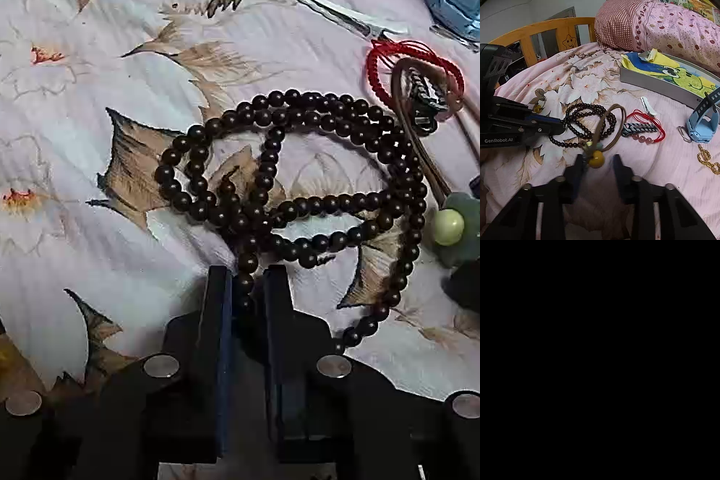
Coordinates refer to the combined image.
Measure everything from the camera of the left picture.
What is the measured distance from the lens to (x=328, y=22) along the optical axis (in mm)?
180

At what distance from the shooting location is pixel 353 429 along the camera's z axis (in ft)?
0.22

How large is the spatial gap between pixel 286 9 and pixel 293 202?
0.327 ft

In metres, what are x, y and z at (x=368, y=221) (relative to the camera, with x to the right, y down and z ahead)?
(0.040, -0.005, 0.136)

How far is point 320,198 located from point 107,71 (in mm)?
88

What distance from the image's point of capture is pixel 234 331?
11.5 cm

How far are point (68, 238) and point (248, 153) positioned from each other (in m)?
0.06

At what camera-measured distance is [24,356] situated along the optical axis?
0.335 ft

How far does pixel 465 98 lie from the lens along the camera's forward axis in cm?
18.0

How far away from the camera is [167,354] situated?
0.286 feet

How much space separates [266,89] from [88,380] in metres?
0.11

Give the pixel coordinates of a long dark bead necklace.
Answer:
[295, 178]

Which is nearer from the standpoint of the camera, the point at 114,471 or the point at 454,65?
the point at 114,471

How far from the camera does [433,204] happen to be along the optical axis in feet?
0.48

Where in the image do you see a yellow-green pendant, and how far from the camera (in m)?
(457,232), 0.129 m

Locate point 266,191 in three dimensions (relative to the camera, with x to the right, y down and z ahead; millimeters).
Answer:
(8, -15, 134)

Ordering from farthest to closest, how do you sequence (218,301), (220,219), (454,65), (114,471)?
(454,65), (220,219), (218,301), (114,471)

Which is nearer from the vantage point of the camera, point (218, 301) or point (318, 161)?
point (218, 301)

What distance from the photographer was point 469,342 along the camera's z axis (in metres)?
0.12
